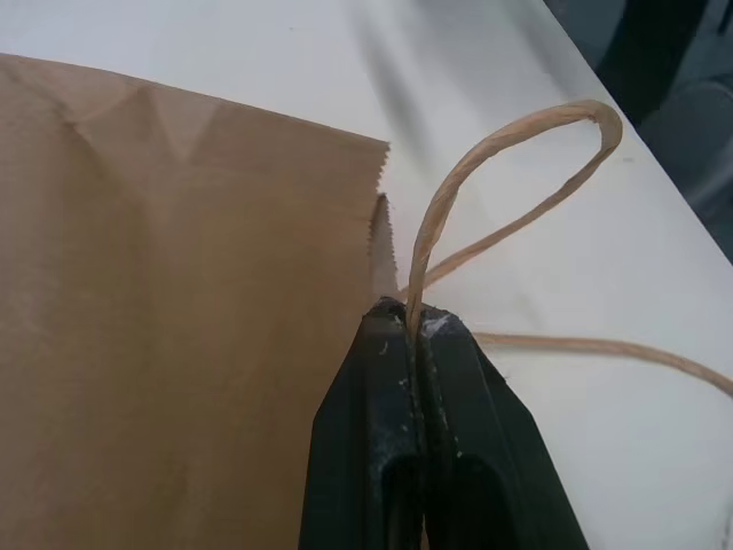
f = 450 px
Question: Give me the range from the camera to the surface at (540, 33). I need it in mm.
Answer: 241mm

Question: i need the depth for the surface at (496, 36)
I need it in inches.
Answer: 9.7in

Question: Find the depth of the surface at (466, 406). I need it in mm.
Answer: 63mm

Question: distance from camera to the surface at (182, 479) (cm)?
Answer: 8.4cm

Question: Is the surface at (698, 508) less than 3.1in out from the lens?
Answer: No

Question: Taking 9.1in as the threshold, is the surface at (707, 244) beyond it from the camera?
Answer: No

